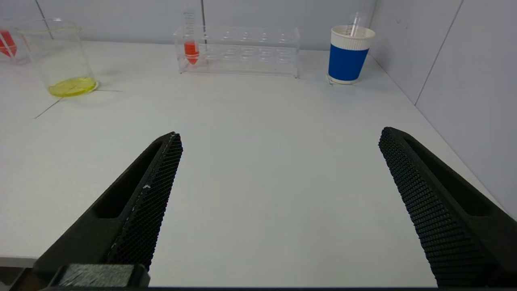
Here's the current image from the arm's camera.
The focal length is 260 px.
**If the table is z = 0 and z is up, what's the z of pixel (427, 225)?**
Around 14.1 centimetres

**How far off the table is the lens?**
Around 21.4 centimetres

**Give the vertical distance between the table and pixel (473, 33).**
Around 13.1 centimetres

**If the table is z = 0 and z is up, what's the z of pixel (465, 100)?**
Around 6.1 centimetres

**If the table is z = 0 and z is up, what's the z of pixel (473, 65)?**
Around 10.0 centimetres

